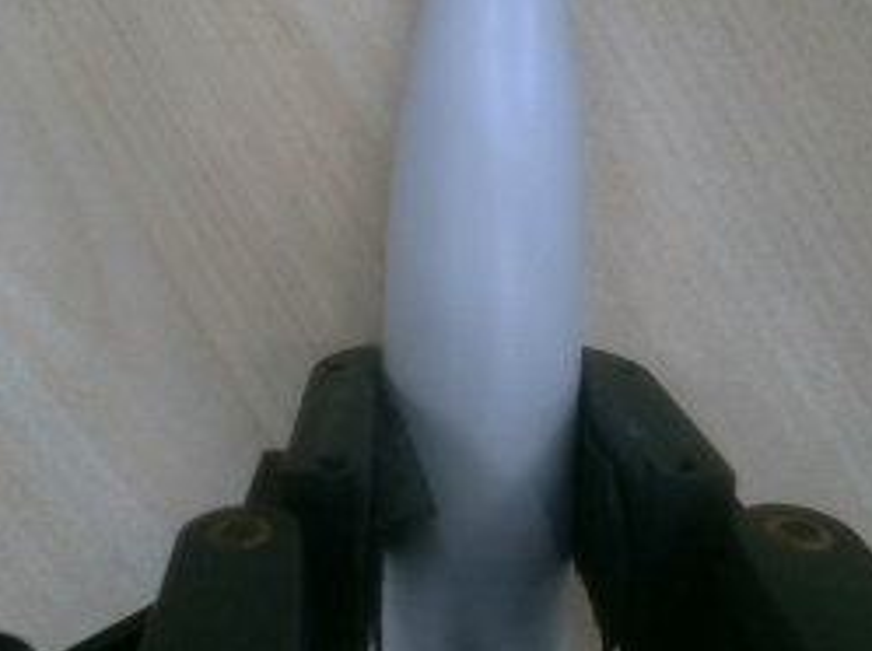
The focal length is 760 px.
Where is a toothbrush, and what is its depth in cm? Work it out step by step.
Location: (481, 337)
Endpoints: (386, 356), (579, 358)
Size in the image = √((579 − 386)² + (358 − 356)²) = 193 px
Physical size ≈ 2.3 cm
Depth = focal length × physical size ÷ size in the image = 760 × 2.3 ÷ 193 = 9.1 cm
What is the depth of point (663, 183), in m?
0.109
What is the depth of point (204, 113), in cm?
10.7
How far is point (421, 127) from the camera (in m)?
0.086
